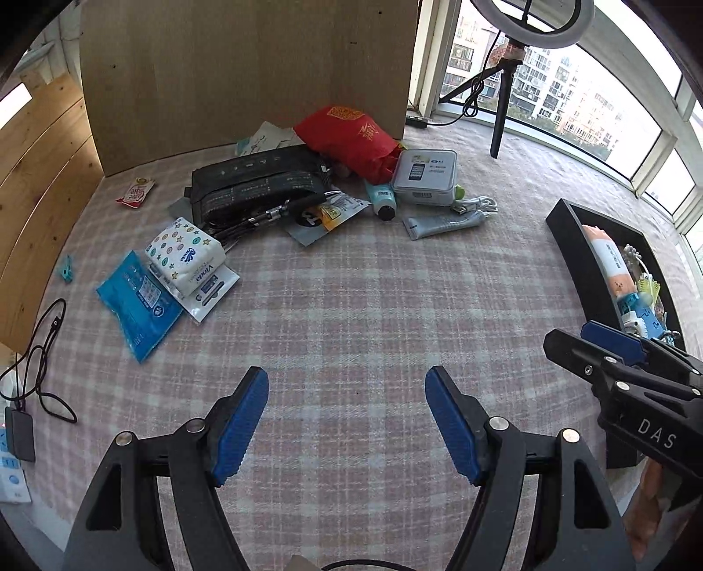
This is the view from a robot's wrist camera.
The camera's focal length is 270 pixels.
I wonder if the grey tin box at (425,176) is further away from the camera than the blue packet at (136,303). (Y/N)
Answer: Y
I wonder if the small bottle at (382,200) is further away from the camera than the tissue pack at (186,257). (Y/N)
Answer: Y
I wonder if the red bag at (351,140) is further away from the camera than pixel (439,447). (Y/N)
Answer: Y
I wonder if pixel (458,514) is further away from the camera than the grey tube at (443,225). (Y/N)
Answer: N
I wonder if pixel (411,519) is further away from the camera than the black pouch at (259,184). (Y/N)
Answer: N
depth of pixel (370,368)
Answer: 0.201 m from the camera.
